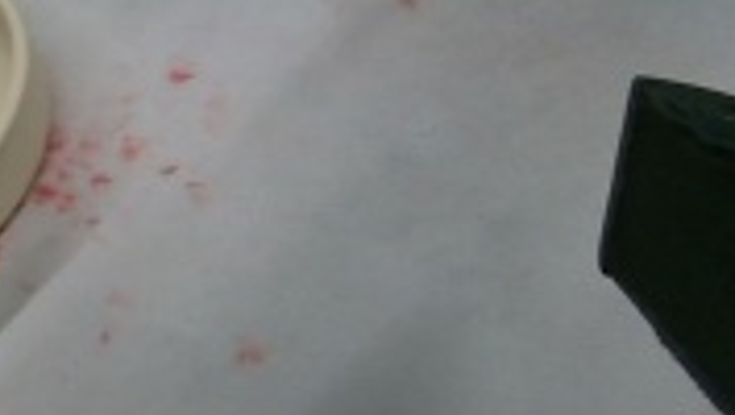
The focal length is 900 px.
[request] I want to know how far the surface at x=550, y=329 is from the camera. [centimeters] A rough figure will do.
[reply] 14 cm
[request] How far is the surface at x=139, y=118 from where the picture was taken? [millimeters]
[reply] 167 mm
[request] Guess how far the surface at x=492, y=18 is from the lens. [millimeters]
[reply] 170 mm
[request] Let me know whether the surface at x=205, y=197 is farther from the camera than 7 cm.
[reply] Yes
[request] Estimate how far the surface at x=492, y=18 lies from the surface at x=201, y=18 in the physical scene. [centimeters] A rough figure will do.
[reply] 6 cm
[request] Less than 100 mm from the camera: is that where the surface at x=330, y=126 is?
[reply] No
